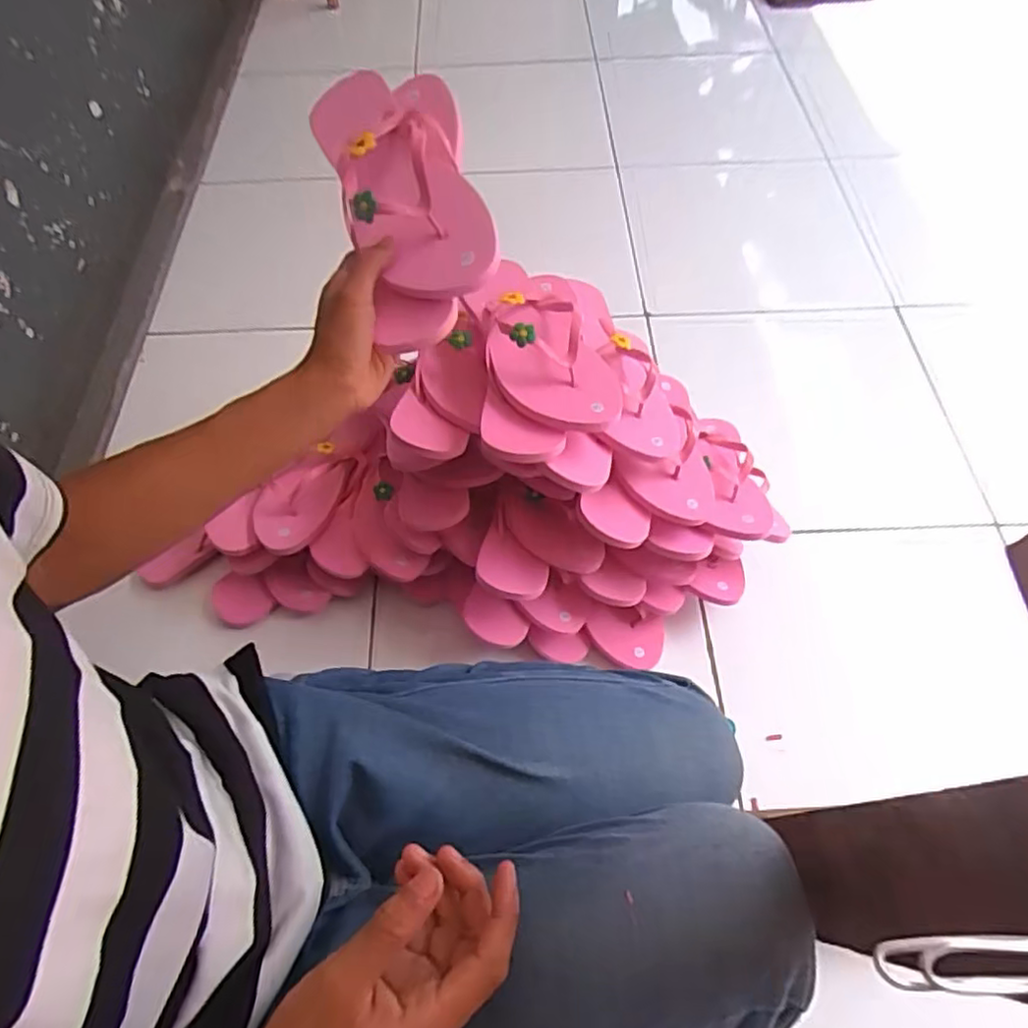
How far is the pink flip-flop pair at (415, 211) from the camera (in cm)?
49.2
